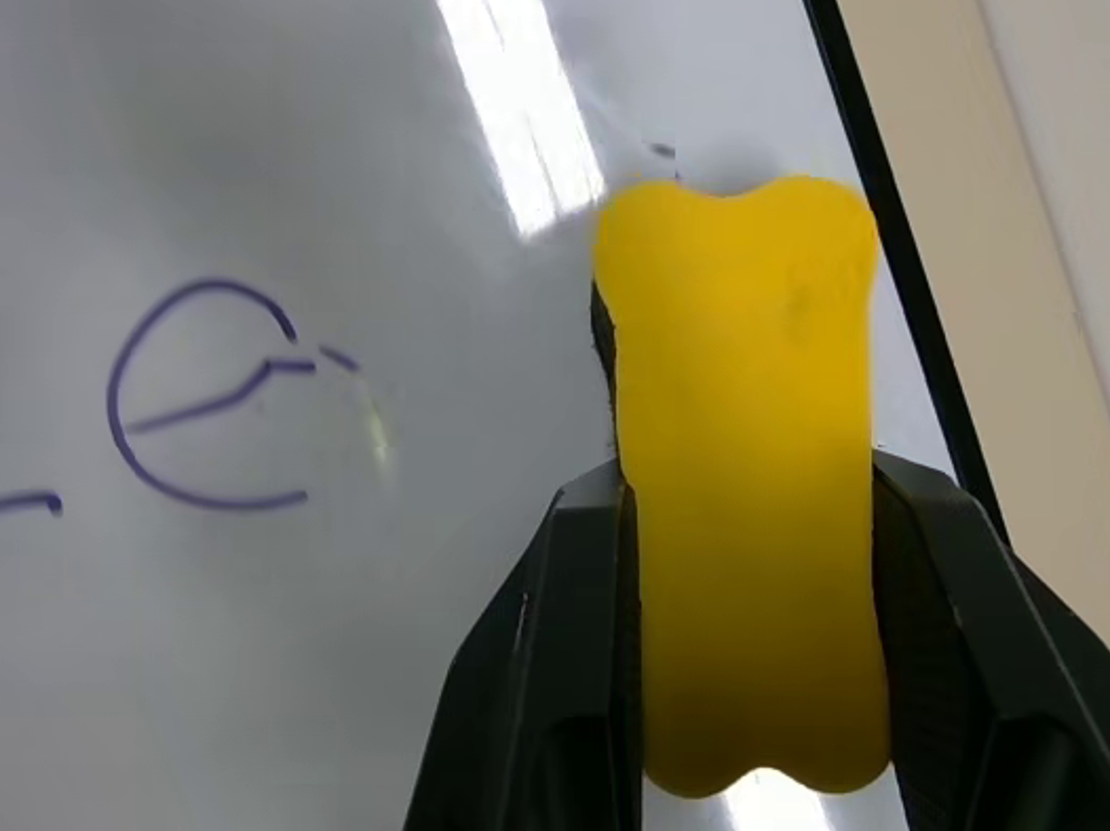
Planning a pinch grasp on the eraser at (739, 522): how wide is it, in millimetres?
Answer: The eraser at (739, 522) measures 25 millimeters across.
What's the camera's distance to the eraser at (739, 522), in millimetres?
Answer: From the look of it, the eraser at (739, 522) is 87 millimeters from the camera.
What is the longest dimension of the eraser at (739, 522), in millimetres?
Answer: Physically, the eraser at (739, 522) is about 62 millimeters in length.
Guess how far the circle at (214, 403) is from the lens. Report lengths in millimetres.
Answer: Seen from the camera, the circle at (214, 403) lies at a depth of 110 millimeters.
